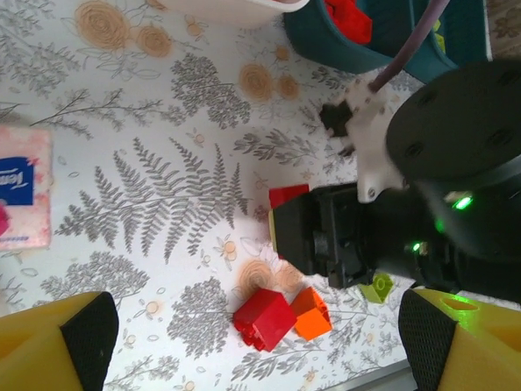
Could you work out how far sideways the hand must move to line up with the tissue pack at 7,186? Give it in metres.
0.144 metres to the left
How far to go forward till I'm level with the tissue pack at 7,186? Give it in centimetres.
approximately 10.5 centimetres
